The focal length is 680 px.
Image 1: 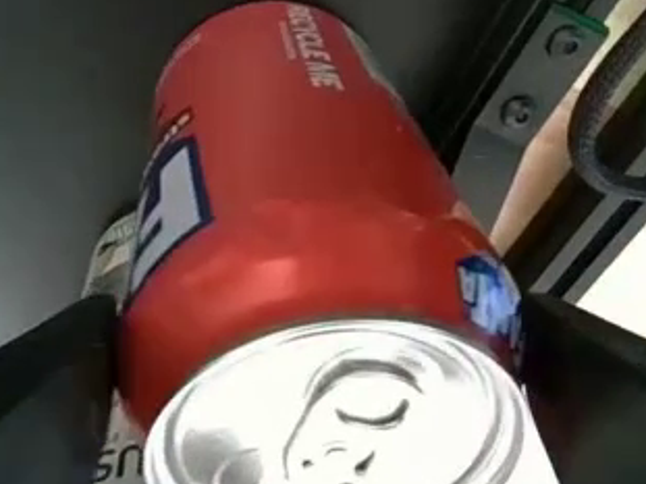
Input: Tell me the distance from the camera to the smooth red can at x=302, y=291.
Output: 84 mm
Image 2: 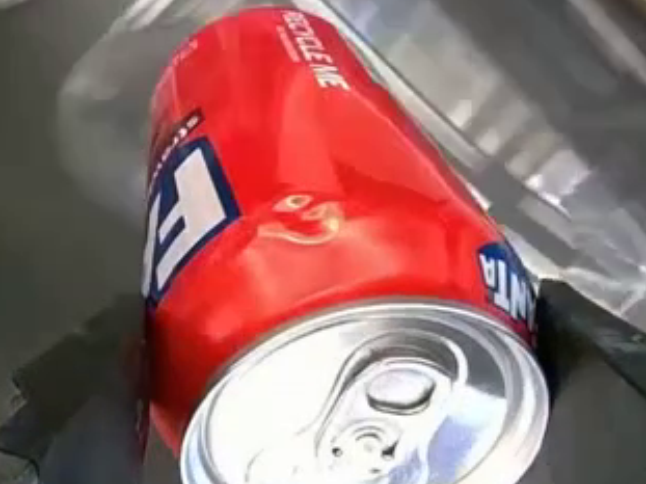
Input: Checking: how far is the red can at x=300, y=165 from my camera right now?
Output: 107 mm
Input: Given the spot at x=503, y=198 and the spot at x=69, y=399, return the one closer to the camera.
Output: The spot at x=69, y=399
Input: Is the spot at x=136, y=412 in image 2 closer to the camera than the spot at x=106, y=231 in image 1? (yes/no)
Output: Yes
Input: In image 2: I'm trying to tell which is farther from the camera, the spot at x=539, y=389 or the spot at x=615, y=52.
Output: The spot at x=615, y=52
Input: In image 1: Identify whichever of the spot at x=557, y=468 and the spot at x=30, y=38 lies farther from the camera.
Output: The spot at x=30, y=38
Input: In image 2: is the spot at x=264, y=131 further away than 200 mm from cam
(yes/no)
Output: No
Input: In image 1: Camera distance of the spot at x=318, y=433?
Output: 93 mm
